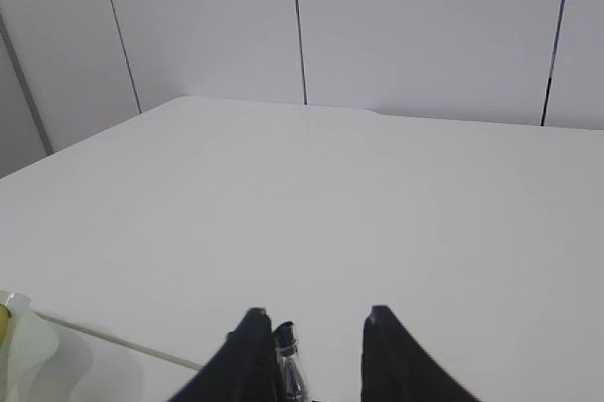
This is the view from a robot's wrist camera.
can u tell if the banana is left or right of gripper Pretty sure it's left.
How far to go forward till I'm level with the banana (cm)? About 20.4 cm.
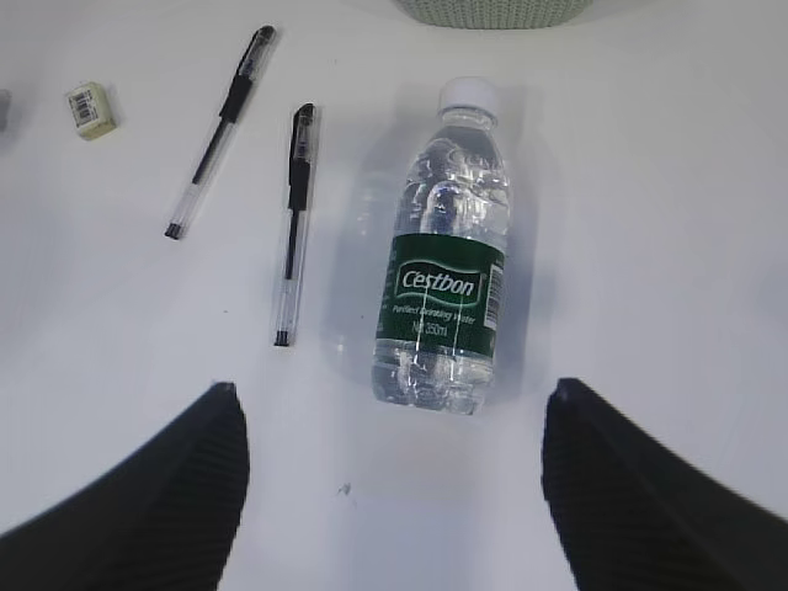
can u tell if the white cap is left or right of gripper Pretty sure it's right.
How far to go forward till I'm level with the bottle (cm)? About 15.9 cm.
